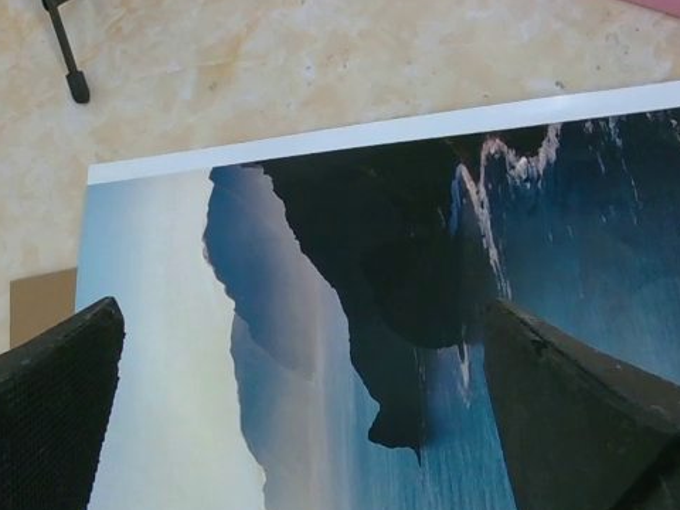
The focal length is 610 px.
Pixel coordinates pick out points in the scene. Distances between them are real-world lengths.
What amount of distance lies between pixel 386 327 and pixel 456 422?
6.2 cm

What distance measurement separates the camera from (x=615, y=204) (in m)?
0.351

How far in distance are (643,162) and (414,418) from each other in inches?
7.68

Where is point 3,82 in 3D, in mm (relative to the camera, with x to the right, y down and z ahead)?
(-250, -128, 434)

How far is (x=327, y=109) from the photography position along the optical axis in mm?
395

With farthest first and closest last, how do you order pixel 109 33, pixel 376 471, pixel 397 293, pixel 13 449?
pixel 109 33
pixel 397 293
pixel 376 471
pixel 13 449

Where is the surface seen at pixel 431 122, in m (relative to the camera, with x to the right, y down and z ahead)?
(0.056, -0.082, 0.381)

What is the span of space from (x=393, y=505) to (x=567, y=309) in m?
0.139

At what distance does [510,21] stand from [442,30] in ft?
0.142

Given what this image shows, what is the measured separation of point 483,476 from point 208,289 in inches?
7.25

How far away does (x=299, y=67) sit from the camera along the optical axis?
1.334 feet

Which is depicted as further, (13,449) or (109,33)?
(109,33)

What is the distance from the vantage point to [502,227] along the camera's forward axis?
0.356 m

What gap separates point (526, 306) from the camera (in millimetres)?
341

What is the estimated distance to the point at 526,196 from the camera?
35.9 cm

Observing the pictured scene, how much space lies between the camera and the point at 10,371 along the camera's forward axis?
0.308 ft

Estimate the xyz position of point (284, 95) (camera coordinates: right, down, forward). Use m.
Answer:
(-0.037, -0.106, 0.402)

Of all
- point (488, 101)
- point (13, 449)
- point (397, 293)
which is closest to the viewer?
point (13, 449)

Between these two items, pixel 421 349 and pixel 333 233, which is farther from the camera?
pixel 333 233

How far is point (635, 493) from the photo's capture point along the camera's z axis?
85 mm

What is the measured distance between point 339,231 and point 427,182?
0.060 meters

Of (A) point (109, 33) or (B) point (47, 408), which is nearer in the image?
(B) point (47, 408)

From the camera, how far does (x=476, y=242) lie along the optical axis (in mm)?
355
